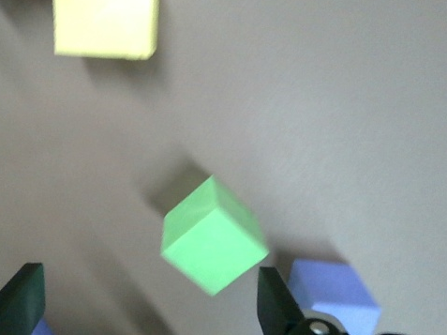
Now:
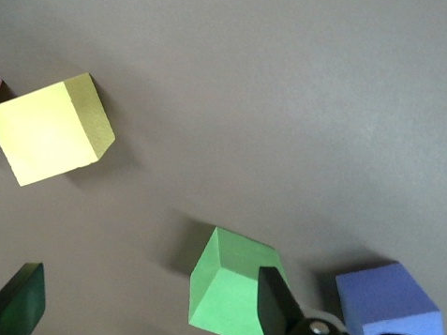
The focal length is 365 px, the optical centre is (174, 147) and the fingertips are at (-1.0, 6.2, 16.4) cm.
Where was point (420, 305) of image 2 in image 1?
[365, 299]
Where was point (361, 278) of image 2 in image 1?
[316, 267]
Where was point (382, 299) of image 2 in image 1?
[333, 287]
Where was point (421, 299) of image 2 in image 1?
[366, 295]
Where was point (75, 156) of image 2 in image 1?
[128, 42]
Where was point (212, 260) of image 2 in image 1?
[203, 202]
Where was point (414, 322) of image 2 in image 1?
[358, 311]
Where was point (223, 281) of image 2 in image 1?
[211, 224]
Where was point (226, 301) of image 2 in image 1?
[205, 244]
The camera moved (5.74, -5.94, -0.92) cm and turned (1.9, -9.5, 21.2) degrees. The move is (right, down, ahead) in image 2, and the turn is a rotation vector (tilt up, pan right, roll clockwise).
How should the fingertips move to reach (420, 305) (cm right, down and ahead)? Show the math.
Same point in image 1: (365, 299)
Lens distortion: small
Without the rotation = (365, 299) rotated by (-1.9, 9.5, -21.2) degrees = (505, 230)
Disparity in x = 505 - 420 = 85 px
Pixels from centre = 505 - 174 = 331 px
Depth = (focal length * move right - pixels from centre * move ahead) / disparity = (365 * 5.74 - 331 * (-0.92)) / 85 = (2095.1 - (-304.52)) / 85 = 2399.62 / 85 = 28.2 cm
Right of the camera ≈ 19.3 cm
Down from the camera ≈ 12.4 cm
From the fingertips = (right, down, depth) - fingertips = (19.3, 12.4, 28.2) - (-1.0, 6.2, 16.4) = (20.3, 6.2, 11.8) cm
Between the fingers? no
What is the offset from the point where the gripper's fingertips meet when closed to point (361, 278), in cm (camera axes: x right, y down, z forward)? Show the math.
Same point in image 1: (316, 267)
Lens distortion: small
Without the rotation = (316, 267) rotated by (-1.9, 9.5, -21.2) degrees = (433, 214)
Disparity in x = 433 - 361 = 72 px
Pixels from centre = 433 - 174 = 259 px
Depth = (focal length * move right - pixels from centre * move ahead) / disparity = (365 * 5.74 - 259 * (-0.92)) / 72 = (2095.1 - (-238.28)) / 72 = 2333.38 / 72 = 32.4 cm
Right of the camera ≈ 16.7 cm
Down from the camera ≈ 11.8 cm
From the fingertips = (right, down, depth) - fingertips = (16.7, 11.8, 32.4) - (-1.0, 6.2, 16.4) = (17.7, 5.6, 16.0) cm
Between the fingers? no
